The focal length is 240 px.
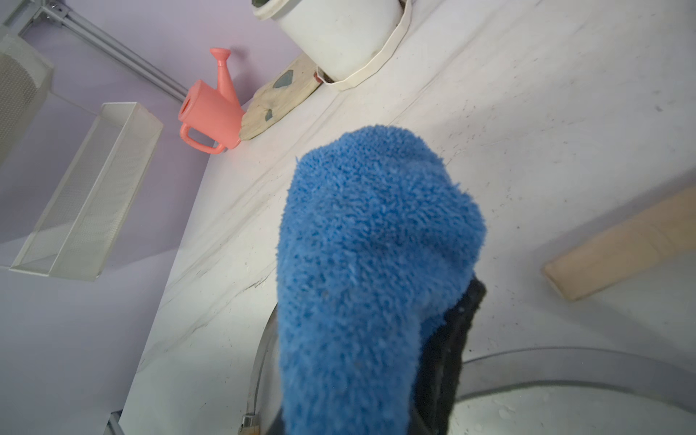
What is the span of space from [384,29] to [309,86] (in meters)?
0.16

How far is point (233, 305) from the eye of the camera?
370mm

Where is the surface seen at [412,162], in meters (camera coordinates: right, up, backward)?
(0.022, 0.015, -0.079)

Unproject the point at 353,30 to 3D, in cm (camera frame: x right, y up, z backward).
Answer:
(1.3, 20.6, -29.6)

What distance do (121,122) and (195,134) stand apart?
140mm

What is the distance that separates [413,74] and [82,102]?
70.5cm

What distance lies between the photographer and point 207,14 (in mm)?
494

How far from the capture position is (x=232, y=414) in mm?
293

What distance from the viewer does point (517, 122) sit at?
201 millimetres

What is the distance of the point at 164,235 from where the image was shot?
0.63 meters

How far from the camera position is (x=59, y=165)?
494 millimetres

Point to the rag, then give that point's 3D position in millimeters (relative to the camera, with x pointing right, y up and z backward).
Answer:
(369, 264), at (6, -12, -59)

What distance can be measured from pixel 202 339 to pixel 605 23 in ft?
1.88

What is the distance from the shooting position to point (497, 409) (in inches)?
5.94

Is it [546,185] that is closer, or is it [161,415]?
[546,185]

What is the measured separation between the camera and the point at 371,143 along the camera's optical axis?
8.4 centimetres

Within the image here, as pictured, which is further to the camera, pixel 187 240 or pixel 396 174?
pixel 187 240

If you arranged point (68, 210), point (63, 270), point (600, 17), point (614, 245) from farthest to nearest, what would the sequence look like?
point (68, 210) → point (63, 270) → point (600, 17) → point (614, 245)
